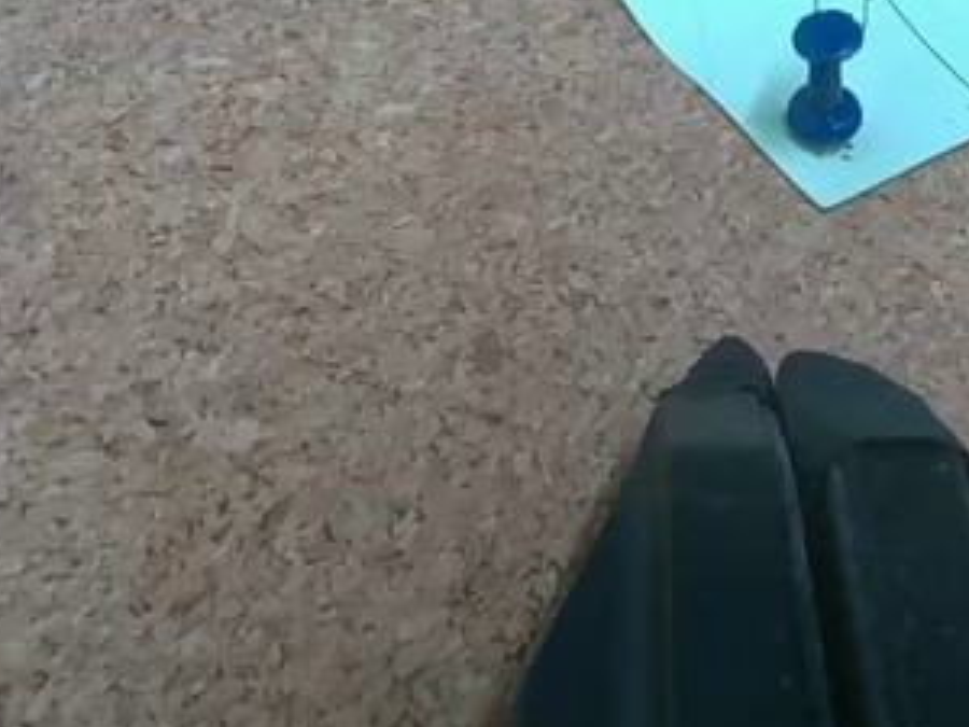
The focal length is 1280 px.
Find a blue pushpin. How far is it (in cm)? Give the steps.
Position in the image: (825, 117)
Edge pixels: (822, 150), (827, 11)
Size in pixels = √((827 - 822)² + (150 - 11)²) = 139 px
Actual size ≈ 1.4 cm
Distance = focal length · actual size / size in pixels = 1280 · 1.4 / 139 = 12.9 cm
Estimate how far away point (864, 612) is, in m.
0.066
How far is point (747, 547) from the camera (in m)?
0.071
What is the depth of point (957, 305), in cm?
12.1
